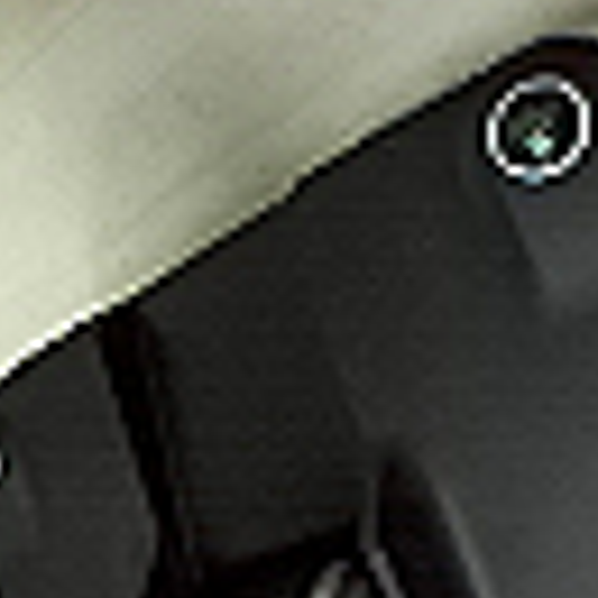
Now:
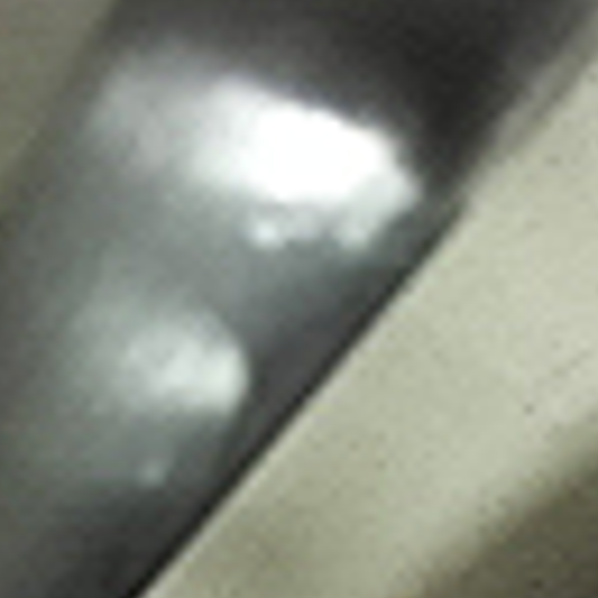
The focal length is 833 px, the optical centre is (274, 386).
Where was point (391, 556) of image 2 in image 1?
[364, 95]
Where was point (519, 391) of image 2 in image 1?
out of view
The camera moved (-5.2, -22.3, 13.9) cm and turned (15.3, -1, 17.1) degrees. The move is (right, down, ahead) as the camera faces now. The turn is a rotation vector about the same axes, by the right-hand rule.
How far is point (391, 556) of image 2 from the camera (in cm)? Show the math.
In image 1: (364, 95)
Lens distortion: small
Without the rotation = (364, 95) rotated by (-15.3, 1, -17.1) degrees = (320, 310)
Shift in y = 310 - 556 = -246 px
Pixels from centre = 310 - 386 = -76 px
Depth = (focal length * move down - pixels from centre * move ahead) / shift = (833 * (-22.3) - (-76) * 13.9) / (-246) = (-18575.9 - (-1056.4)) / (-246) = -17519.5 / (-246) = 71.2 cm
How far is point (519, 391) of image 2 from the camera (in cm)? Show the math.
In image 1: out of view, so can't triangulate
Estimated depth ~ 64.7 cm
